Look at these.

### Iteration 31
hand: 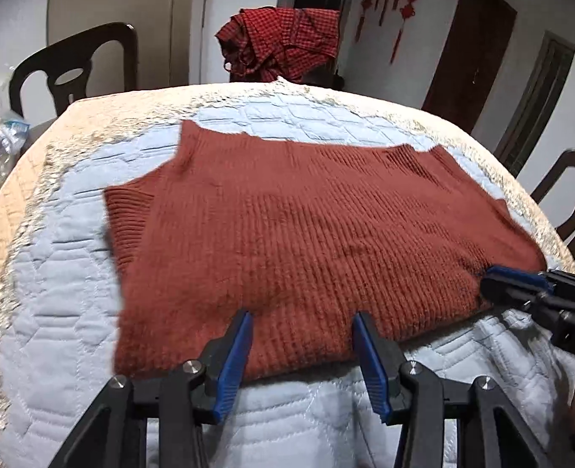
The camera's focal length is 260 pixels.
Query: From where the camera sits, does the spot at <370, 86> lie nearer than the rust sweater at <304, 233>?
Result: no
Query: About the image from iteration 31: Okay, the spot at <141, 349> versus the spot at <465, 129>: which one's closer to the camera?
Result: spot at <141, 349>

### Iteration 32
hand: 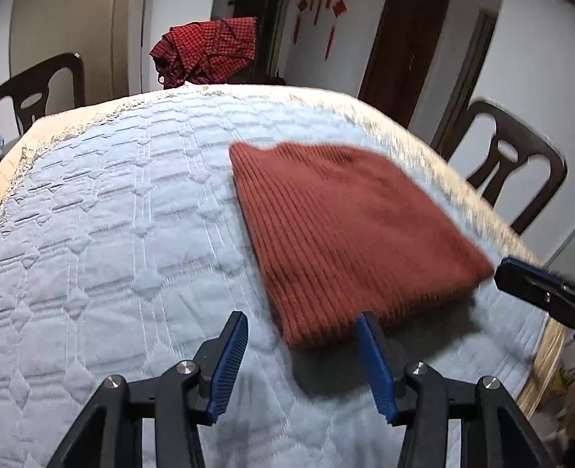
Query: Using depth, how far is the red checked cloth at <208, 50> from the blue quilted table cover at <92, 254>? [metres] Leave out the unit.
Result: 1.09
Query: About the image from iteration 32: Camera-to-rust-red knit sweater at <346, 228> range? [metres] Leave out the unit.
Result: 0.16
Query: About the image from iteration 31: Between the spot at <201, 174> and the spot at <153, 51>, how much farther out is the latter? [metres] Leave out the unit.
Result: 0.48
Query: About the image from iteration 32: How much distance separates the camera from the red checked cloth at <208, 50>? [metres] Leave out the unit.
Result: 0.88
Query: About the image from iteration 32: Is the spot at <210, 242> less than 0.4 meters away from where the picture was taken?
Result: yes
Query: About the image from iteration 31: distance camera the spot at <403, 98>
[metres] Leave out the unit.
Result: 2.09
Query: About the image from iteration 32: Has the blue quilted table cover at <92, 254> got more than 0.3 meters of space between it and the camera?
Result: no
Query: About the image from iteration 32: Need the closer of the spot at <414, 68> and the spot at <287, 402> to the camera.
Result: spot at <287, 402>
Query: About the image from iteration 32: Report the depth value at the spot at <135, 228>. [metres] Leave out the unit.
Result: 0.19
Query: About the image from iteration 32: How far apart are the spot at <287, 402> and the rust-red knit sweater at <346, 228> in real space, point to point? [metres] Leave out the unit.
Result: 0.11
